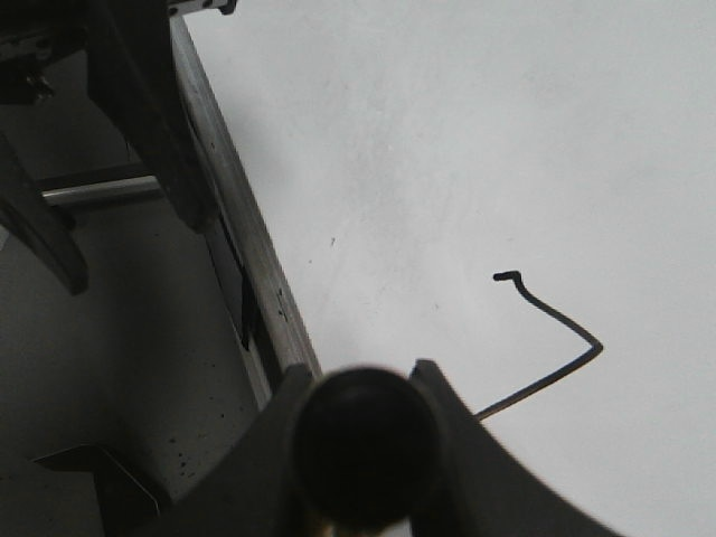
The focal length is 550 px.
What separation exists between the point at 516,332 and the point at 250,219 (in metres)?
0.167

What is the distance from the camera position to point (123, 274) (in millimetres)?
1241

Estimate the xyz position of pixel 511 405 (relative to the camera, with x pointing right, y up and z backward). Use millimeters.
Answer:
(64, -64, -237)

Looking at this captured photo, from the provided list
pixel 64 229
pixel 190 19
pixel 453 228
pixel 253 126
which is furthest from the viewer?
pixel 190 19

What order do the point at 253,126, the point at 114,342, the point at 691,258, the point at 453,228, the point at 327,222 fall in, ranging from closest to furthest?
the point at 691,258, the point at 453,228, the point at 327,222, the point at 253,126, the point at 114,342

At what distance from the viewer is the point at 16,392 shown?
1.080 metres

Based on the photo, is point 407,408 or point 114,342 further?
point 114,342

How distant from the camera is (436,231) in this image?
0.895ft

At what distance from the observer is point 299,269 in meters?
0.303

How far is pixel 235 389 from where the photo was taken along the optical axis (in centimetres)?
112.5

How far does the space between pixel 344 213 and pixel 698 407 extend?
184mm

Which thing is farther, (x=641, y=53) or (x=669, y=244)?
(x=641, y=53)

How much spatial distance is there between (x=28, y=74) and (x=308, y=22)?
0.230 meters

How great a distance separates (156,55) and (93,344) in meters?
1.133

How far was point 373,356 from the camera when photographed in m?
0.272

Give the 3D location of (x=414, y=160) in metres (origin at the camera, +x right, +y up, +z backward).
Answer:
(0.027, 0.051, -0.289)

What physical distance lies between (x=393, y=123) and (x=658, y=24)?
0.131 m

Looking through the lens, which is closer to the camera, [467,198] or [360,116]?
[467,198]

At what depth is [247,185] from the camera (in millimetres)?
338

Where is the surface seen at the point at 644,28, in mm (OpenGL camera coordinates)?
(128, 104, -251)

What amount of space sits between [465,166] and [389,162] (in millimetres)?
43

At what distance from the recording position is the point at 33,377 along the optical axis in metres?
1.101

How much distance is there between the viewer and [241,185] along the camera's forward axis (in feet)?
1.106
